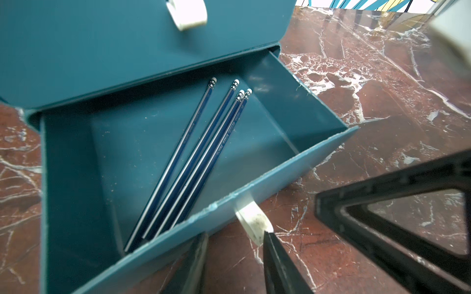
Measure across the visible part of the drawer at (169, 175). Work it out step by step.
Real span ≈ 18.5 cm
Endpoints: (43, 211), (346, 126)
Apparent span = √((346 - 43)² + (211 - 126)²) = 315 px
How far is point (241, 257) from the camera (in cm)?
13.0
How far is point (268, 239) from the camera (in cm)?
8.6
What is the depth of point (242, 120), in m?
0.192
